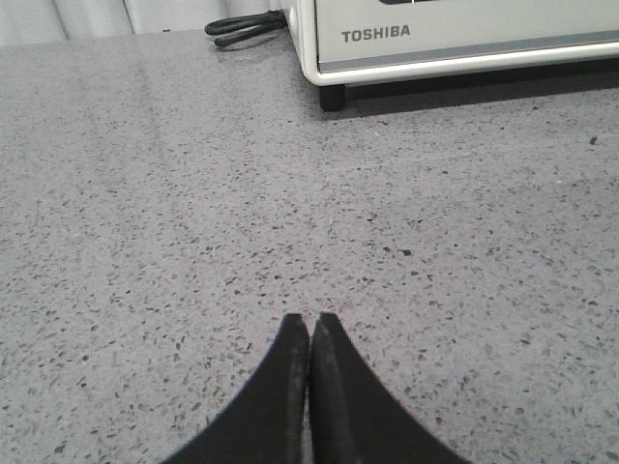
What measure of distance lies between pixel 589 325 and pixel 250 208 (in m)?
0.154

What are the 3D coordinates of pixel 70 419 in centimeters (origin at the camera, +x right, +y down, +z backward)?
(-7.8, 6.7, -15.6)

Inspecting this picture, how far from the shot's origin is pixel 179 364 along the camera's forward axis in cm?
16.9

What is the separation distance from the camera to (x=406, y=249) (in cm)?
20.7

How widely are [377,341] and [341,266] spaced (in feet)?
0.138

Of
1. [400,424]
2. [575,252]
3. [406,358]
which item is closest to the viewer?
[400,424]

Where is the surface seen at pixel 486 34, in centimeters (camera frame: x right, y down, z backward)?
(10.8, -10.9, -29.5)

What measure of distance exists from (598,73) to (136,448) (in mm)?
357

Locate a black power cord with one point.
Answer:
(247, 26)

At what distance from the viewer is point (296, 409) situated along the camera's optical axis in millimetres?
73

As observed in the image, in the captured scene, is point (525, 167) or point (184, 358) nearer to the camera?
point (184, 358)

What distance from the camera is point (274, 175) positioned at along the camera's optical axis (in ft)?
0.880

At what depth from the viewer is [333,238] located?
0.715 ft

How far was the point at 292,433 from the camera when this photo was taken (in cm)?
6.7

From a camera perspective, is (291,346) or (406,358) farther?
(406,358)

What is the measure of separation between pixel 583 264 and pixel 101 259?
207 mm

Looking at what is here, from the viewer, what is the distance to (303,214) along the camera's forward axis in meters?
0.235

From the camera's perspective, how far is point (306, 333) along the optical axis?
0.099 metres
